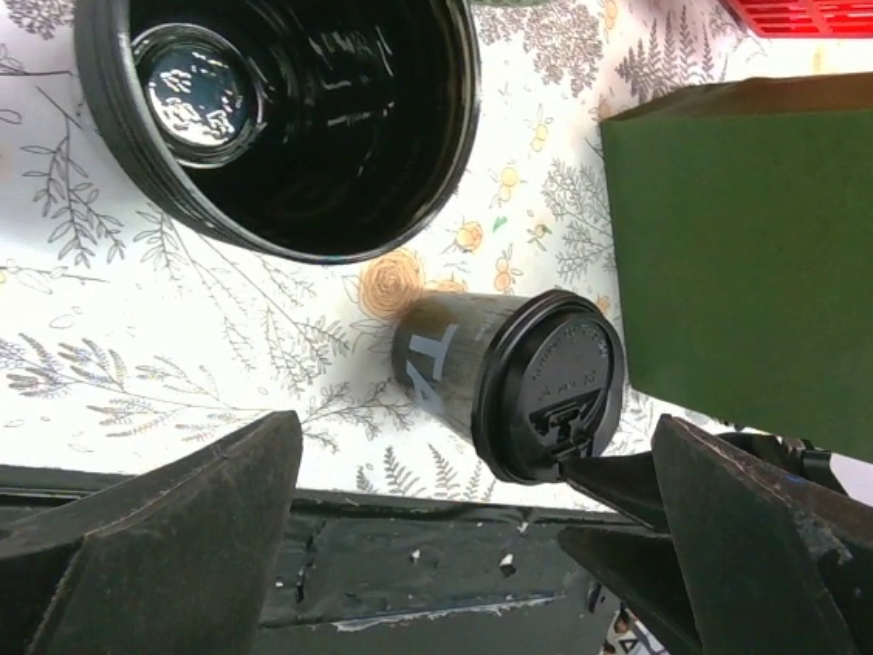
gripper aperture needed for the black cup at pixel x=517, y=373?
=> 4.1 in
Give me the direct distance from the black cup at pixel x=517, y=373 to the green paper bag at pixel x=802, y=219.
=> 7.4 in
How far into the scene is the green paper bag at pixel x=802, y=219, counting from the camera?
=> 12.6 in
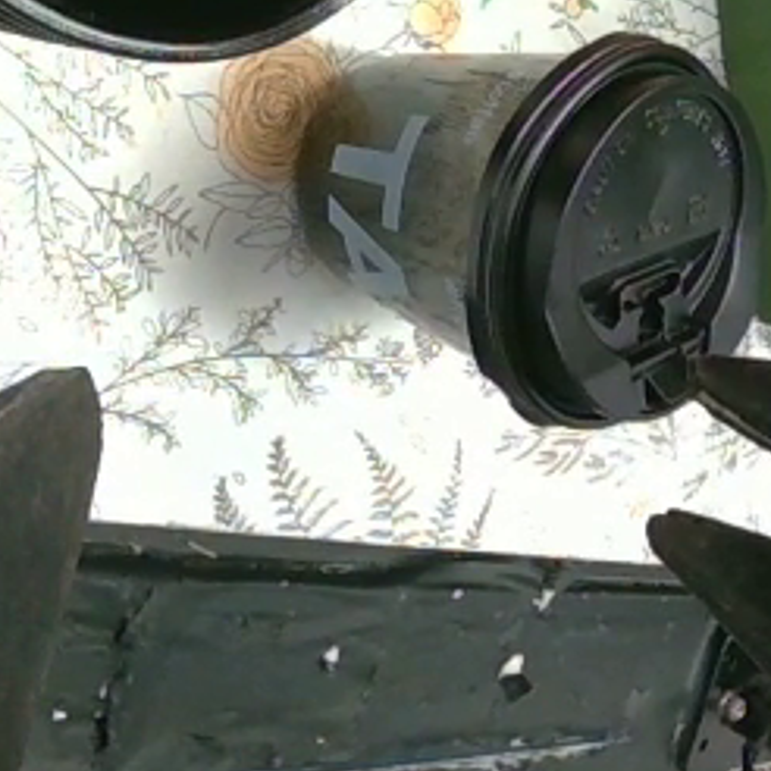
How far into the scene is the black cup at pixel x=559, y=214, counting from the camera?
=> 9.8 in
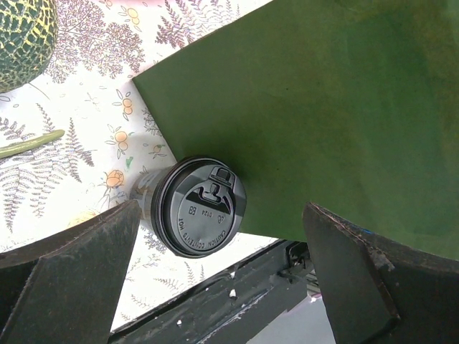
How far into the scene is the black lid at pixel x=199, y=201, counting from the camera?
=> 9.2 in
